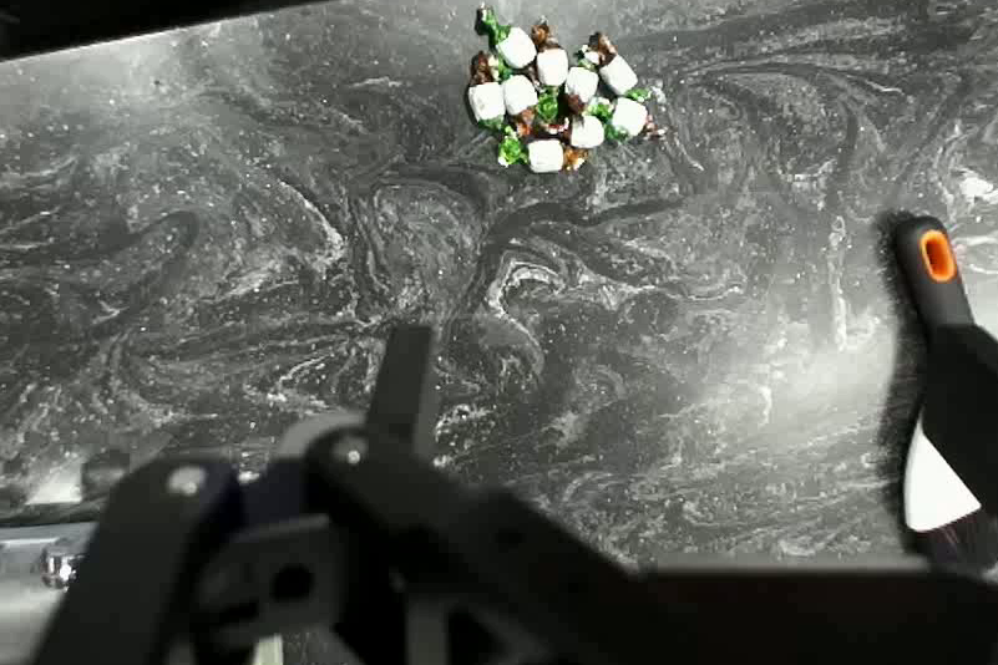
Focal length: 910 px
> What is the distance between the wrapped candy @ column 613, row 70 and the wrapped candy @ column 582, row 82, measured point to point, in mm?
22 millimeters
